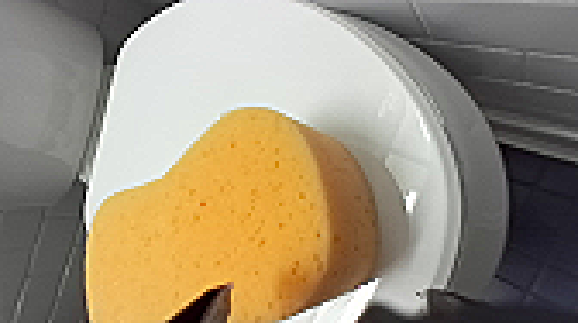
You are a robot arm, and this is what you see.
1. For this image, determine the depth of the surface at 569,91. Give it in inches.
11.2 inches
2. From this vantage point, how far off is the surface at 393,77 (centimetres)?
17.9 centimetres
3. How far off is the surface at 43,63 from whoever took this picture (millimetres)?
374 millimetres
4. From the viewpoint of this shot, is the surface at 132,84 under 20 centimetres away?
no
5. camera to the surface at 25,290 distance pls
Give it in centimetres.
71.9 centimetres
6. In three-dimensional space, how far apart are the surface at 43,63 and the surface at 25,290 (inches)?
25.1 inches
